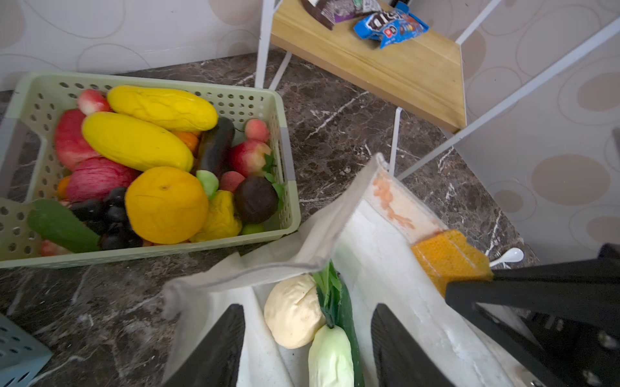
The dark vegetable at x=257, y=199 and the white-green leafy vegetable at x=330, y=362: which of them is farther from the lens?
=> dark vegetable
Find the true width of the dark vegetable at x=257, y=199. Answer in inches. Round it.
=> 2
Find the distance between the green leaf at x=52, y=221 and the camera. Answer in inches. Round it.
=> 8
